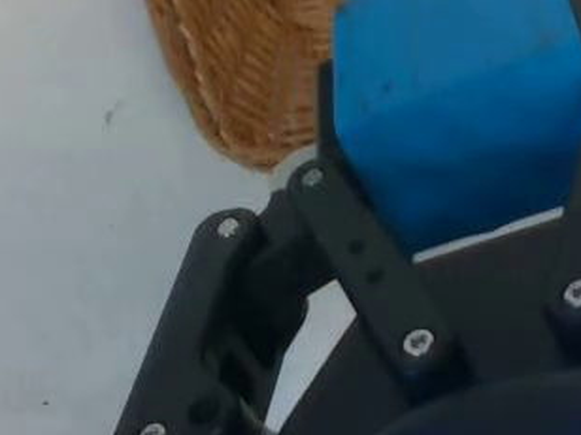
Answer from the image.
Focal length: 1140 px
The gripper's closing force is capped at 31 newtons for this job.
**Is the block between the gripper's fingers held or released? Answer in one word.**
Held

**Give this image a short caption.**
Robot gripper holding a block near a basket

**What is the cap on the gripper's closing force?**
The closing force is capped at 31 newtons.

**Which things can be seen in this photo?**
A black gripper, a blue block and part of a brown woven basket are in view on a white surface.

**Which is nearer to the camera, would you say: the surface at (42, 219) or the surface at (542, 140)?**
surface at (542, 140)

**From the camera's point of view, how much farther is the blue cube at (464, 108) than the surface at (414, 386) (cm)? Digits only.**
4.2

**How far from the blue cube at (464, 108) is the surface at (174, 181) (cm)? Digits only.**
37.0

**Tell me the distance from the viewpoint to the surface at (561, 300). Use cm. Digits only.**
13.3

